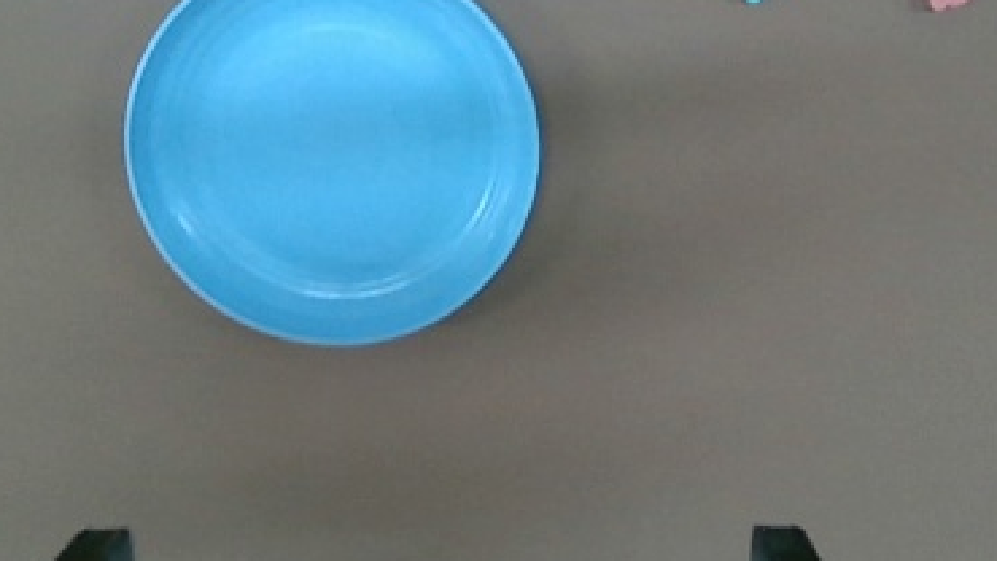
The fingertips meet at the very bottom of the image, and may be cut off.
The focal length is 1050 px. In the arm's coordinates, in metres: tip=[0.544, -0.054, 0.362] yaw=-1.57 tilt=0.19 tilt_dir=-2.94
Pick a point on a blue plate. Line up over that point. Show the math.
Blue plate: pixel (330, 146)
Where the gripper would land: (461, 80)
Offset right in the image ≈ -0.066 m
Offset up in the image ≈ -0.033 m
Image right, in the arm's axes = (cos(yaw), sin(yaw)) = (cos(-1.57), sin(-1.57)) = (0.001, -1.000)
Image up, in the arm's axes = (-sin(yaw), cos(yaw)) = (1.000, 0.001)
Move = offset right * image right + offset up * image up = -0.066 * (0.001, -1.000) + (-0.033) * (1.000, 0.001) = (-0.033, 0.066) m
Goal = tip + move = (0.544, -0.054) + (-0.033, 0.066) = (0.511, 0.012) m
Length of the move = sqrt((-0.033)^2 + 0.066^2) = 0.074 m
Lined up before the move (within 0.02 m)? 0.074 >= 0.02, so no
